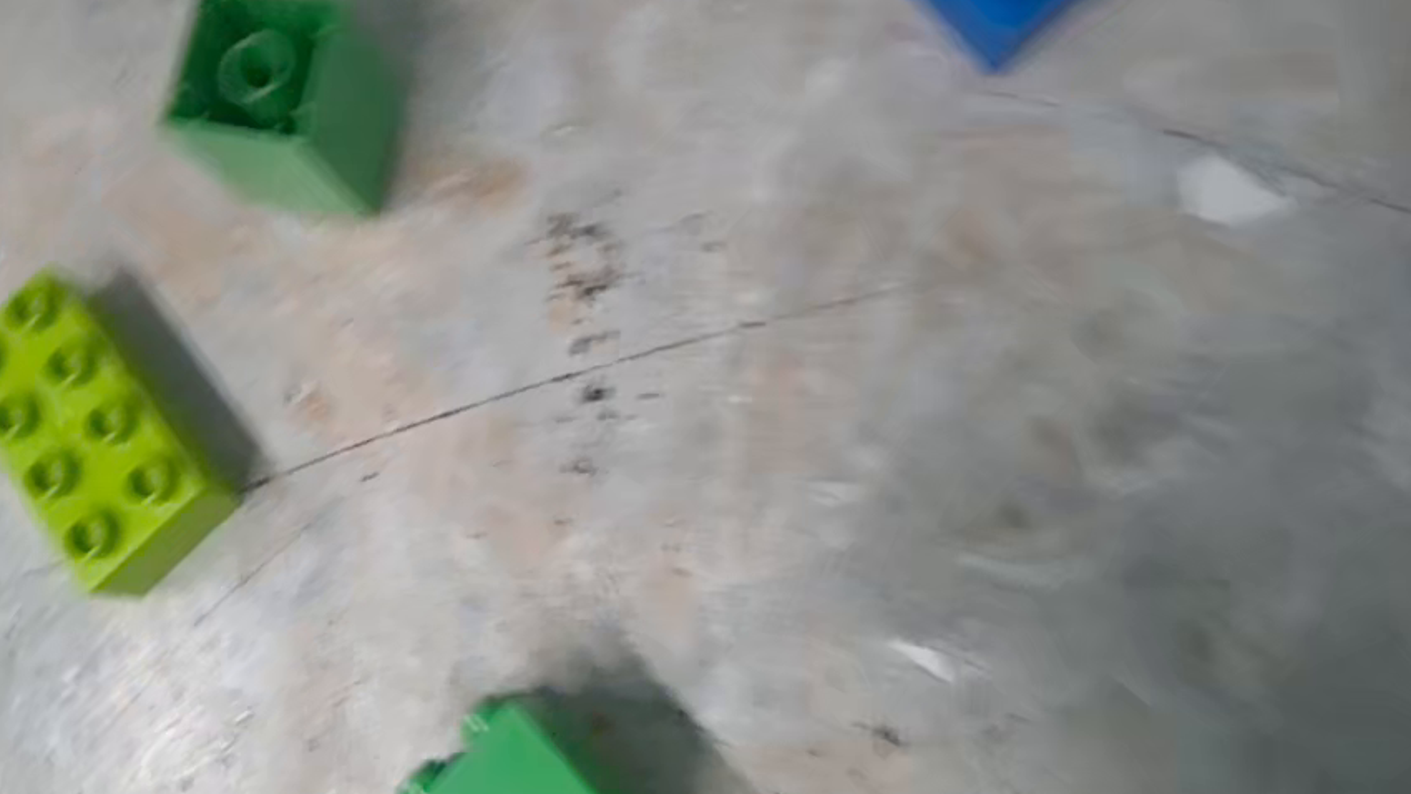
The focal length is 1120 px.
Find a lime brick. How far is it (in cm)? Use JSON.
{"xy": [122, 494], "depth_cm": 23.5}
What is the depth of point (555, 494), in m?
0.243
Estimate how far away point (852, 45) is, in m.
0.259
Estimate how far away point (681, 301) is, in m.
0.250
